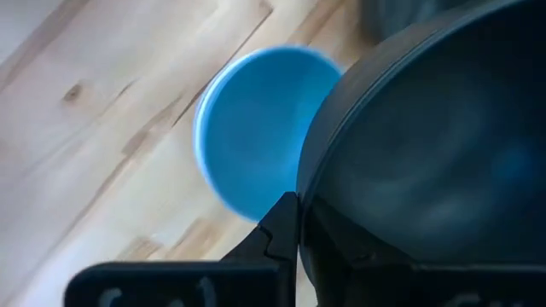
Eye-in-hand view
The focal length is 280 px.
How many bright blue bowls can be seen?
Just one
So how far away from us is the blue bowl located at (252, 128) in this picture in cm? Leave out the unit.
29.6
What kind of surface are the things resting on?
They are on a light wooden surface with visible grain and darker streaks.
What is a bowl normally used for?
Holding food
